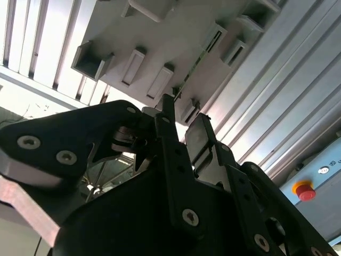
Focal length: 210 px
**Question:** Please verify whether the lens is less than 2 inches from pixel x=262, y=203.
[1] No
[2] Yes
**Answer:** 1

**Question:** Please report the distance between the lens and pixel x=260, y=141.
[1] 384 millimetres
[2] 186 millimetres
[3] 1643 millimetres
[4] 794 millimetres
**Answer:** 1

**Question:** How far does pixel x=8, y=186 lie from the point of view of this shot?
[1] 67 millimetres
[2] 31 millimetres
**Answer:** 1

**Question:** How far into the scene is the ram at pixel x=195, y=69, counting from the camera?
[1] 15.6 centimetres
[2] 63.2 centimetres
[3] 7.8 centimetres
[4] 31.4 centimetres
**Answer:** 4

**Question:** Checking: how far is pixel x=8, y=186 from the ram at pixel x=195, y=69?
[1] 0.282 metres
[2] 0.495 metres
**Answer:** 1

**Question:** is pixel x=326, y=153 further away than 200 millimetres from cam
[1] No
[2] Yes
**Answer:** 2

